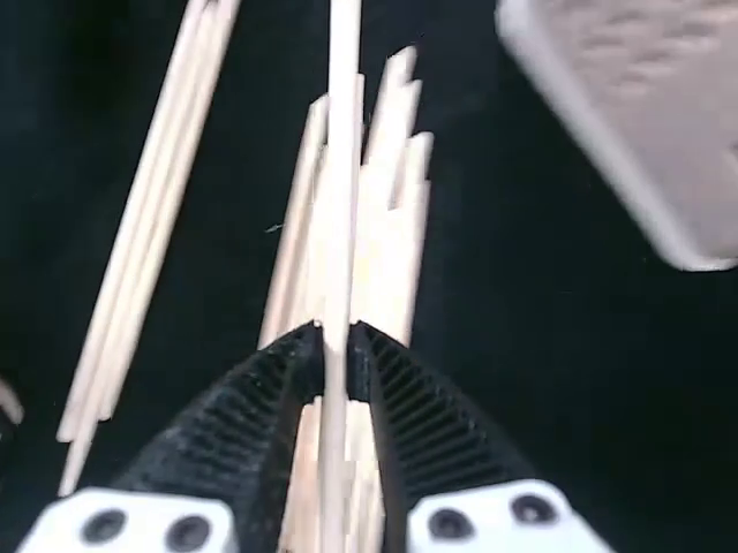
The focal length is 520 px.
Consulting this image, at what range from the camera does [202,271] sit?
0.205 meters

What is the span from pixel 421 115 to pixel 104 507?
0.179 m

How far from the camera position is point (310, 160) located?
0.209 metres

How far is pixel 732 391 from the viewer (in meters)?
0.212

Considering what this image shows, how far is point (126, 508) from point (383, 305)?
5.50 inches

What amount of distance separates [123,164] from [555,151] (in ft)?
0.566

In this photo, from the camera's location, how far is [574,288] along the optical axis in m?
0.212

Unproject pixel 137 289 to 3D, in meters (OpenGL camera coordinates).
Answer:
(-0.087, -0.008, -0.204)

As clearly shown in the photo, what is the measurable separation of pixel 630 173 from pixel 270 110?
0.485 ft

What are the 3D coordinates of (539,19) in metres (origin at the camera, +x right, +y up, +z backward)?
(0.071, 0.101, -0.211)

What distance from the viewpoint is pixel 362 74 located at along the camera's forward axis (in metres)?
0.210

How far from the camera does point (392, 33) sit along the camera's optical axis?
0.213 m

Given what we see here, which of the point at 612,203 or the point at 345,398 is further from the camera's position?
the point at 612,203

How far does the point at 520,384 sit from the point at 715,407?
0.080 metres

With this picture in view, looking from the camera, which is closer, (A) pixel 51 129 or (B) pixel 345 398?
(B) pixel 345 398

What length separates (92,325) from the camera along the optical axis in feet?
0.663

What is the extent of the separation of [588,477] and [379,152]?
154mm

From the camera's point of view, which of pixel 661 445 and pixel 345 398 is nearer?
pixel 345 398

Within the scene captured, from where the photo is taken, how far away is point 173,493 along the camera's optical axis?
0.264 ft

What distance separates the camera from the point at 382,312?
0.679ft

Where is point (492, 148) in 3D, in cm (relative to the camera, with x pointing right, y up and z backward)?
(5.3, 4.9, -21.3)
